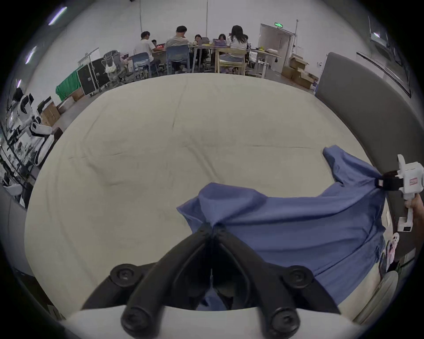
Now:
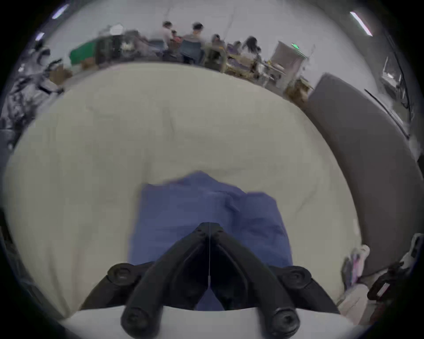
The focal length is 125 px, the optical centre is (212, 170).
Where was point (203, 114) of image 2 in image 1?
[246, 154]
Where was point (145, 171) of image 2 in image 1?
hidden
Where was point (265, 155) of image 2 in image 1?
[320, 192]
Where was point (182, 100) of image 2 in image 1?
[210, 135]
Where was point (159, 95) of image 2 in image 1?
[177, 131]
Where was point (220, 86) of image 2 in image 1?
[239, 97]
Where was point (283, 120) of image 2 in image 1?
[316, 128]
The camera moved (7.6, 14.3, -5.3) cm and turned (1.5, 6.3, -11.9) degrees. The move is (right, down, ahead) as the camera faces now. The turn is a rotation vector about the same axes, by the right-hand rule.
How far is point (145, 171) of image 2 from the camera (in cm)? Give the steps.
Match in image 1: hidden, so can't triangulate
Depth by eye ≈ 20.0 cm
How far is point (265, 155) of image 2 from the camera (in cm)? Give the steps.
Match in image 1: (320, 192)
Lens distortion: too large to triangulate
Depth by eye ≈ 29.2 cm
